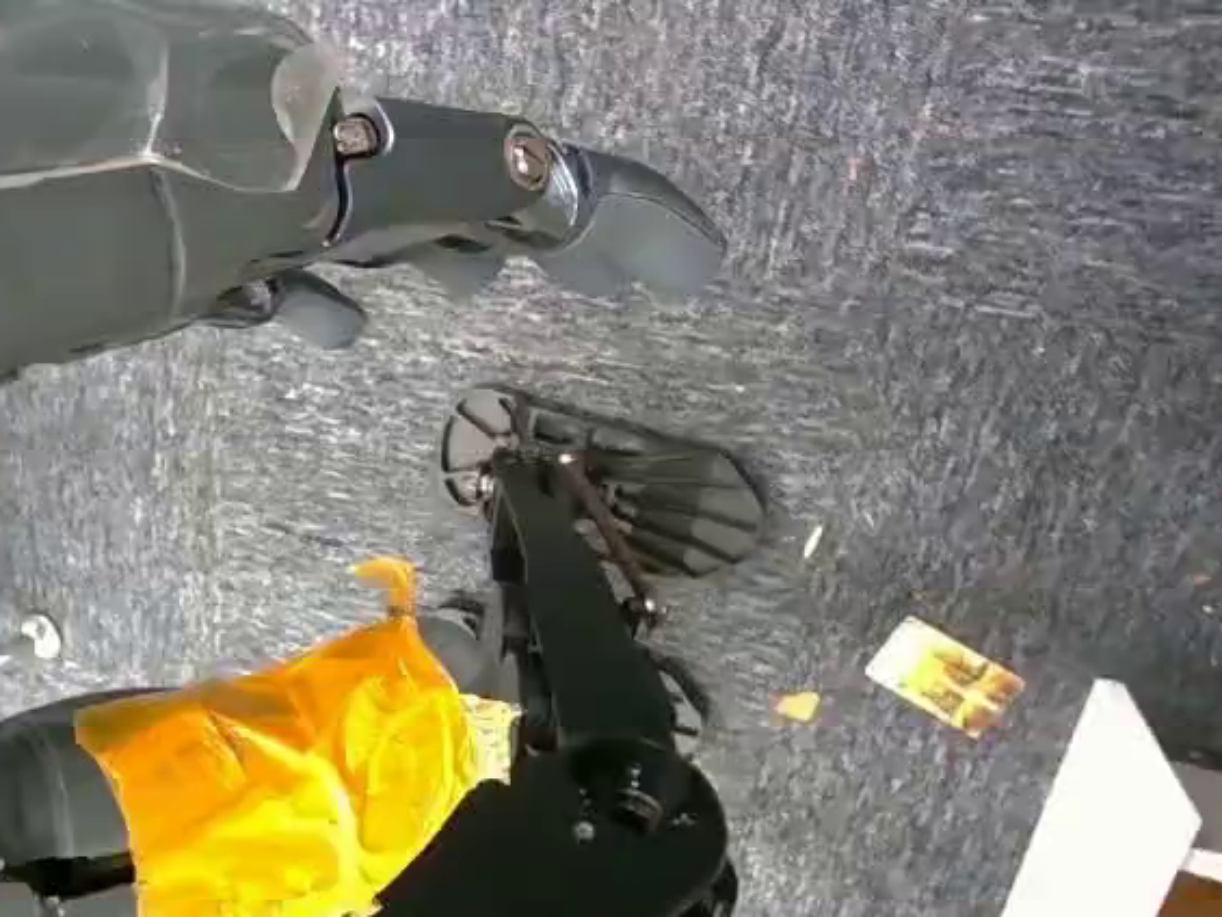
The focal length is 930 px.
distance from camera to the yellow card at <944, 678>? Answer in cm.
I'd say 63.0 centimeters.
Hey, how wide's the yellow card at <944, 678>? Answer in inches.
Around 2.2 inches across.
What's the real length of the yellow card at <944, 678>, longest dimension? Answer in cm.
I make the yellow card at <944, 678> about 9.0 centimeters.
